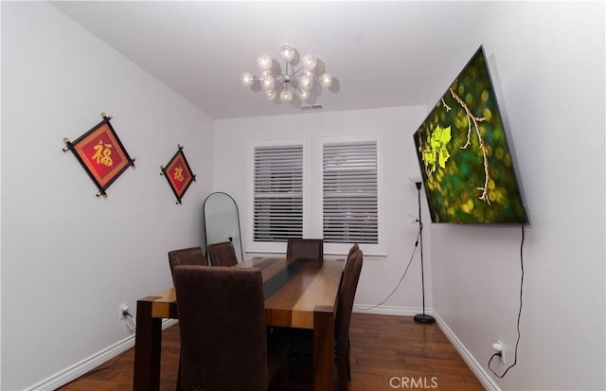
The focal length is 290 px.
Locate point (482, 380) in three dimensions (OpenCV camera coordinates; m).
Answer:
(1.29, 1.33, 2.08)

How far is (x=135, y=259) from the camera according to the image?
2824mm

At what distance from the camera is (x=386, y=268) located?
374 cm

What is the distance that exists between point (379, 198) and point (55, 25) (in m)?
3.53

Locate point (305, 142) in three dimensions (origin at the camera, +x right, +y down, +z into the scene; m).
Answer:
(0.03, -0.75, 4.09)

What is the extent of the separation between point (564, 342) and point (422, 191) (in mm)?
2515

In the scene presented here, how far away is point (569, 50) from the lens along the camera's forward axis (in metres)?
1.23

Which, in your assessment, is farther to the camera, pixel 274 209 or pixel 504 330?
pixel 274 209

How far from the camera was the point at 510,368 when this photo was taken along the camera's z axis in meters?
1.74

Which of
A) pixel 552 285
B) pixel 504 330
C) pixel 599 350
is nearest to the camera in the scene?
pixel 599 350

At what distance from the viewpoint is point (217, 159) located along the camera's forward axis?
14.4 feet

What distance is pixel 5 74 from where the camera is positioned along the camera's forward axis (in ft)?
5.90

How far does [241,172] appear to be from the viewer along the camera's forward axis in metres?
4.30

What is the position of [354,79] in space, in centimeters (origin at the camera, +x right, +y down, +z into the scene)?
(56, -125, 312)

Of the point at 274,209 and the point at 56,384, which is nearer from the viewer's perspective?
the point at 56,384

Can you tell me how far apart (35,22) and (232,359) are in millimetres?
2538

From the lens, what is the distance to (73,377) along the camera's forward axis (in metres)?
2.16

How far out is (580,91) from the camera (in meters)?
1.18

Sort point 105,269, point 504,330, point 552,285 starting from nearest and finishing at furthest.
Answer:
1. point 552,285
2. point 504,330
3. point 105,269

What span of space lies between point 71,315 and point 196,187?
202 cm

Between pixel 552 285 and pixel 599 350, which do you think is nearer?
pixel 599 350

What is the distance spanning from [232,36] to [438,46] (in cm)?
176

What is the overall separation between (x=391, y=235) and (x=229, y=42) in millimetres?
2858
